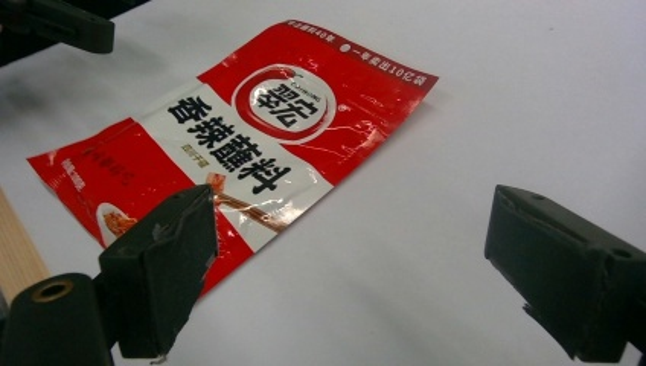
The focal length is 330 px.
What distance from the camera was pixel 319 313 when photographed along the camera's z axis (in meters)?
0.16

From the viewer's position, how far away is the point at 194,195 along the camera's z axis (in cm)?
8.8

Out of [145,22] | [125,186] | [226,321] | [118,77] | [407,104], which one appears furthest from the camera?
[145,22]

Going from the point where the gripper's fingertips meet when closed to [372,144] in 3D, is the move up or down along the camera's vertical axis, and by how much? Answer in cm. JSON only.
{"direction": "up", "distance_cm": 3.1}

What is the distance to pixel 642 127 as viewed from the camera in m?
0.20

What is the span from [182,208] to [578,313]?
89 millimetres

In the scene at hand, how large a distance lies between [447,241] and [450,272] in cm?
1.6

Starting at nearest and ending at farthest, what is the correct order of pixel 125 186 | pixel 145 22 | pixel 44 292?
pixel 44 292 → pixel 125 186 → pixel 145 22

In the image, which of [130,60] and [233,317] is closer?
[233,317]

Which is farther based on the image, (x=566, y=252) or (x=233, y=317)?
(x=233, y=317)

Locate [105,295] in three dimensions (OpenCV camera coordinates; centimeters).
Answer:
(-4.1, 2.1, 6.2)

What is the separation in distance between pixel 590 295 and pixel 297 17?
31.3cm

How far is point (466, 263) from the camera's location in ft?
0.55

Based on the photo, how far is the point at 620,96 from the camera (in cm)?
22.1

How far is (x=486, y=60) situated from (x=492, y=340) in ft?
0.67

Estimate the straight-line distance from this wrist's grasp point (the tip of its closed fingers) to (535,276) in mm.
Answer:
57

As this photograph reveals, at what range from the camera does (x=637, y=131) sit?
20.3cm

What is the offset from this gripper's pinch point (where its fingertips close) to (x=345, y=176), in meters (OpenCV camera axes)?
(0.005, -0.010, 0.087)

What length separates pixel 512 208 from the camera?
82 mm

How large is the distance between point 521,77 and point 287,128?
0.17 m

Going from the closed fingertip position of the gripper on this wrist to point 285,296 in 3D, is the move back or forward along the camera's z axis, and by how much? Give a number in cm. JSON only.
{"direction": "forward", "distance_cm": 5.3}

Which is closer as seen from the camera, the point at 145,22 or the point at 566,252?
the point at 566,252

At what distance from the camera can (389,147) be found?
0.21 m

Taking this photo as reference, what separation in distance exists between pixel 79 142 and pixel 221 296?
0.517 ft

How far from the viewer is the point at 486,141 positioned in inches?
8.25

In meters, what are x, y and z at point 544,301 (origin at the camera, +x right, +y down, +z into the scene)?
(0.050, 0.026, 0.073)

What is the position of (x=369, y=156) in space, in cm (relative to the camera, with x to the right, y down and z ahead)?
(3.0, -1.7, 21.0)
